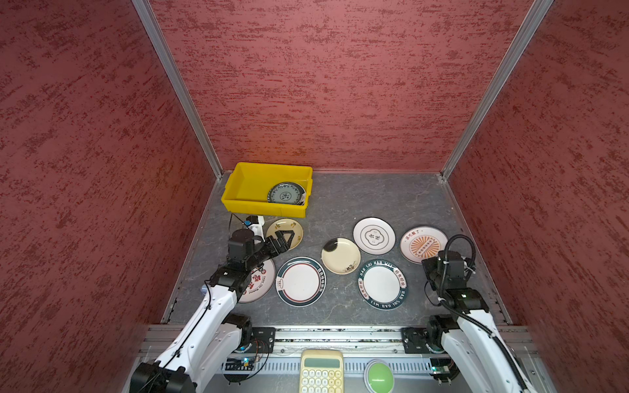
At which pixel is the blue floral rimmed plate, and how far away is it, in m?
(281, 193), 1.138 m
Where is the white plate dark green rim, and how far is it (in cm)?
(301, 201), 109.7 cm
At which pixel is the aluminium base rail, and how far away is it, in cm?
(356, 347), 74.2 cm
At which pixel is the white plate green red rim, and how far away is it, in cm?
(301, 282), 86.9 cm
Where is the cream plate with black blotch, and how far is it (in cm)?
(339, 256), 93.8 cm
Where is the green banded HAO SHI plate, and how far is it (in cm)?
(382, 284), 87.4 cm
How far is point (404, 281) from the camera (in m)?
0.867
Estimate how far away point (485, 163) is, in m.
0.999
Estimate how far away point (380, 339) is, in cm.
77.1
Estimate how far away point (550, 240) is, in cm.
70.4
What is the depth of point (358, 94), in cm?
94.9
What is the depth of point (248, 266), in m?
0.653
